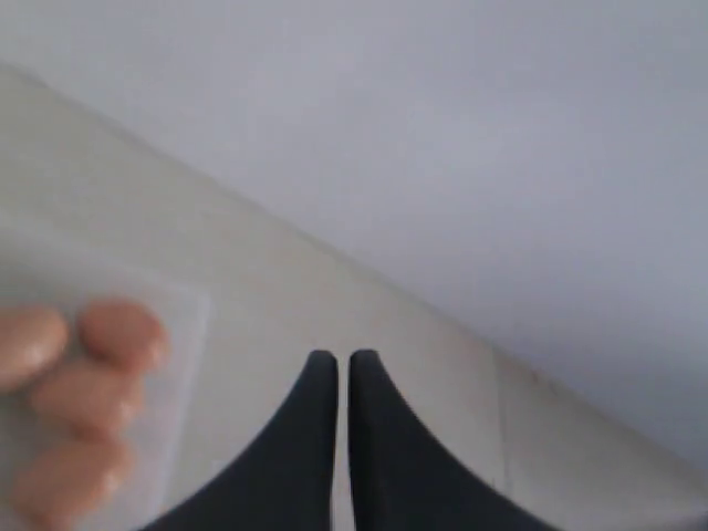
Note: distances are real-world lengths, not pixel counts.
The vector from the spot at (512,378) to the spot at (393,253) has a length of 25 centimeters.
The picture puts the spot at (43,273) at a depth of 34 centimeters.
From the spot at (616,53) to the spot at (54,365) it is 42 centimeters.
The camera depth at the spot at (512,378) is 69 centimeters.
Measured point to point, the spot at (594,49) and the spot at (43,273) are 40 centimeters apart.
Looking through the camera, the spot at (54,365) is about 30 centimeters away.
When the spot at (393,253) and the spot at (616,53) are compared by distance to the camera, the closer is the spot at (616,53).
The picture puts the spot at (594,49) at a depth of 39 centimeters.
